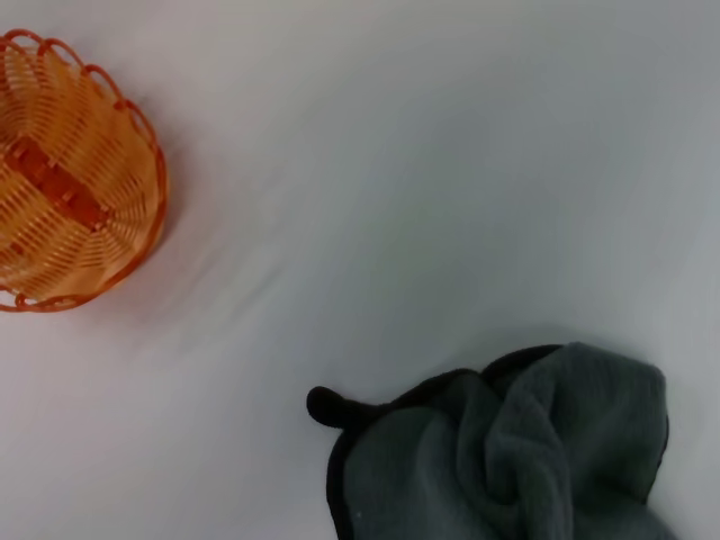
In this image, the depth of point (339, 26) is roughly 33 centimeters.
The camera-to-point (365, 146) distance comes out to 33 centimeters.
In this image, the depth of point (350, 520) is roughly 31 centimeters.
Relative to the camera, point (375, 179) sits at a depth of 33 centimeters.
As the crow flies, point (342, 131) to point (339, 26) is 5 centimeters.
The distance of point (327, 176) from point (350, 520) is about 16 centimeters.
